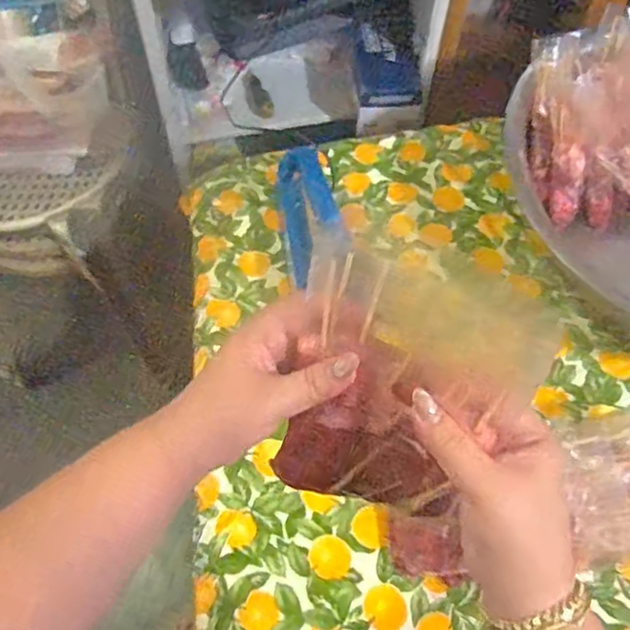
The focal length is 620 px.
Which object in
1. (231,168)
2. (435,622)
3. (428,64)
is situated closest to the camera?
(435,622)

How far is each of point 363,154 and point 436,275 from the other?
0.243 metres

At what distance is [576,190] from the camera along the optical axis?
0.910 metres

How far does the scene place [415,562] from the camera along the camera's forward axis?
70.3 cm

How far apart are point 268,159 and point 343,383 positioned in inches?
26.81

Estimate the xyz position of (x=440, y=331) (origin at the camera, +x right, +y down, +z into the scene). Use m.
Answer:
(0.170, 0.020, 0.847)

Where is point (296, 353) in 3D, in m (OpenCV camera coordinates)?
(-0.011, 0.023, 0.379)

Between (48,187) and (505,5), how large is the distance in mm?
893

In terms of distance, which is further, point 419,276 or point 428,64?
point 428,64

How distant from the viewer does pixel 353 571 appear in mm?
706

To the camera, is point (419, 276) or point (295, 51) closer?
point (419, 276)

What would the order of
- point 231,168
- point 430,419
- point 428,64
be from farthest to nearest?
1. point 428,64
2. point 231,168
3. point 430,419

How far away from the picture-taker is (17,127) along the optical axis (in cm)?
101.6

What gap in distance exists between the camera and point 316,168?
2.870 feet

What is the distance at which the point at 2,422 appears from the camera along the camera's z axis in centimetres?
148.5

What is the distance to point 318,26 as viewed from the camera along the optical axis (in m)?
1.137

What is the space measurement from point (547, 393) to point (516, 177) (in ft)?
0.987

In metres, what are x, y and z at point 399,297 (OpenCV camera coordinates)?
(0.120, -0.027, 0.883)

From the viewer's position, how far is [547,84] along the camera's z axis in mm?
851

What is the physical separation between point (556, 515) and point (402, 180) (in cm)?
69.3

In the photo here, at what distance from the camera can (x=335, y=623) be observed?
676 mm

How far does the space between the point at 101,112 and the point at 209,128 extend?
20.6 cm
